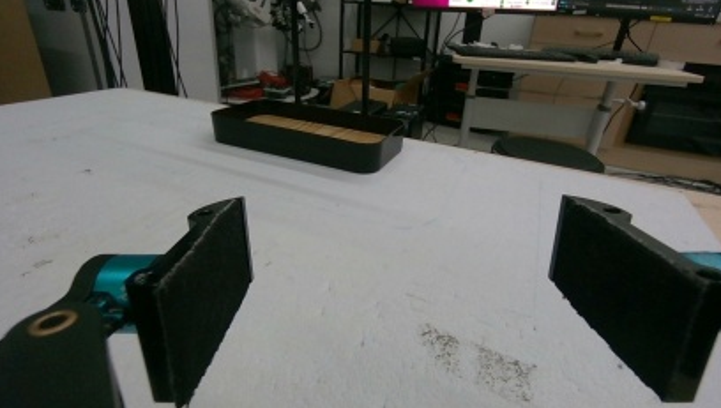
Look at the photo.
What's the distance from my viewpoint to the point at <631, 110>, in metres?

2.132 meters.

How far away from the viewer does the point at <557, 370> sit, in metres?

0.171 meters.

From this vantage point, how far off is the point at <640, 94>, in metres?

2.117 meters.

hey which is further back, the point at <702, 347> or the point at <83, 103>

The point at <83, 103>.

